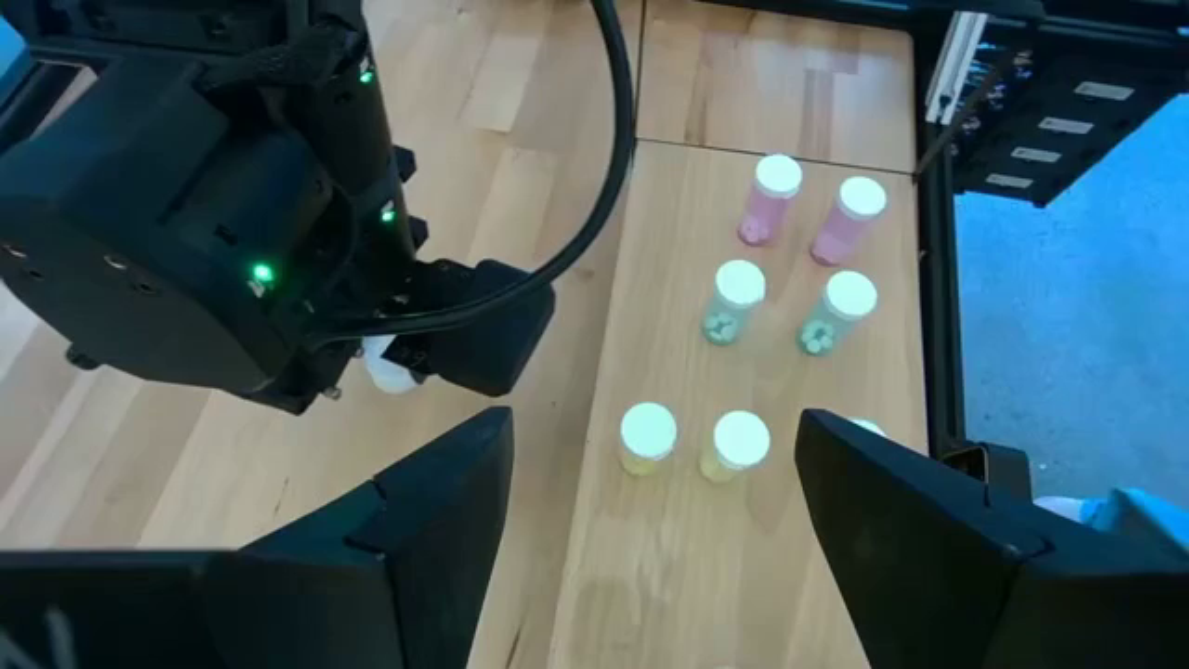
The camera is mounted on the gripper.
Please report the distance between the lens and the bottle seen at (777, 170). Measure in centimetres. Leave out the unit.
34.8
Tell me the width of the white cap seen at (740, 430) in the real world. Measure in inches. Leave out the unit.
1.0
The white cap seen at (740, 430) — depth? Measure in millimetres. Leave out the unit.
288
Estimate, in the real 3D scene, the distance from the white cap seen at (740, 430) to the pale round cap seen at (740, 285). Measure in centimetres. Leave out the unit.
7.9
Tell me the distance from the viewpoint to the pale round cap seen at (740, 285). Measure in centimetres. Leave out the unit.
32.0
